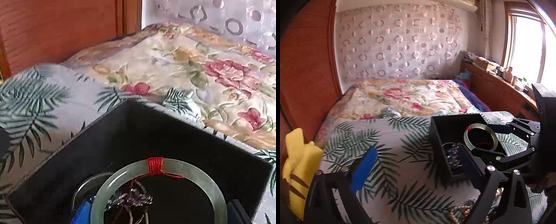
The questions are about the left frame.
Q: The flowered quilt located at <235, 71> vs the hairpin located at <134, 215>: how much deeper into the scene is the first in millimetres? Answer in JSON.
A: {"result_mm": 813}
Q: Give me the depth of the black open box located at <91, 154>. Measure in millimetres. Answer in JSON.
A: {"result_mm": 178}
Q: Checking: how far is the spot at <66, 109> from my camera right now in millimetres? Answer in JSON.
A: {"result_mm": 284}
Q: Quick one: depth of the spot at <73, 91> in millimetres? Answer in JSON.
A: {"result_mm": 316}
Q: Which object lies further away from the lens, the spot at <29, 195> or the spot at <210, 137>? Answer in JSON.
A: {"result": "spot at <210, 137>"}
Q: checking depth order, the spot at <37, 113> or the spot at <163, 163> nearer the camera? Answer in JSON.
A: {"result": "spot at <163, 163>"}
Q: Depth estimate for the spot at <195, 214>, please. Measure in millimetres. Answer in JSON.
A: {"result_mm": 155}
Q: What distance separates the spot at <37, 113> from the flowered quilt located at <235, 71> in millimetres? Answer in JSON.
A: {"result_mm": 910}
